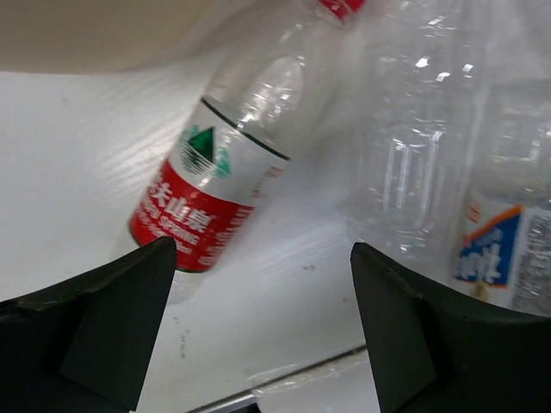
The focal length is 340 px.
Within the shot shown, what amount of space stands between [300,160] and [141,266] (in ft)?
0.490

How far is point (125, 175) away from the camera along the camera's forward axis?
24.5cm

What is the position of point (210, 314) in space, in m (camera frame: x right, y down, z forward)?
(-0.053, 0.085, 0.274)

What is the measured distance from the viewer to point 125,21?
7.74 inches

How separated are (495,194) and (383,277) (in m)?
0.184

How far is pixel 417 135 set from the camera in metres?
0.231

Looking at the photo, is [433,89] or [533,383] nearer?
[533,383]

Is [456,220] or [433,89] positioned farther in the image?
[456,220]

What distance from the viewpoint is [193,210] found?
18.5cm

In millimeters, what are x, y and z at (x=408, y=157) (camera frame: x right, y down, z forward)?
(93, -37, 235)

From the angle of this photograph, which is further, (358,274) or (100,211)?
(100,211)

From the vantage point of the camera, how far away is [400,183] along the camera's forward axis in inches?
9.45

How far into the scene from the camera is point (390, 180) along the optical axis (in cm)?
24.0

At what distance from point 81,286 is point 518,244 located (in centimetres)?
21.5

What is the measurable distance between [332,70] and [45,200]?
229mm

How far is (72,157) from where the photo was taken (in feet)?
0.796

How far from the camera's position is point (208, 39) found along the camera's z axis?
0.219 m
